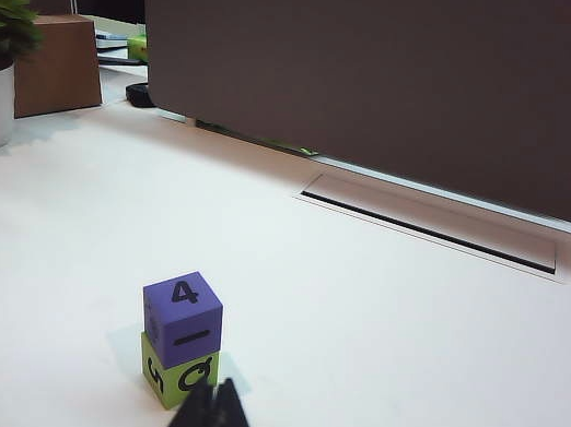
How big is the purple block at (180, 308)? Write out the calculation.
Physical size ≈ 6.7 cm
Edges: (171, 280), (196, 356)
Size in the image = √((196 − 171)² + (356 − 280)²) = 80 px
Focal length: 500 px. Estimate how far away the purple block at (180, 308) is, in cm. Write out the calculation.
Distance from the camera = focal length × physical size ÷ size in the image = 500 × 6.7 ÷ 80 = 41.9 cm
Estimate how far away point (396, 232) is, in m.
0.723
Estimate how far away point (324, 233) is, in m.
0.703
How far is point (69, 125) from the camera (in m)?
0.965
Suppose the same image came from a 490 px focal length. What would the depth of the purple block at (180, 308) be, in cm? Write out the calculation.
Distance from the camera = focal length × physical size ÷ size in the image = 490 × 6.7 ÷ 80 = 41.0 cm
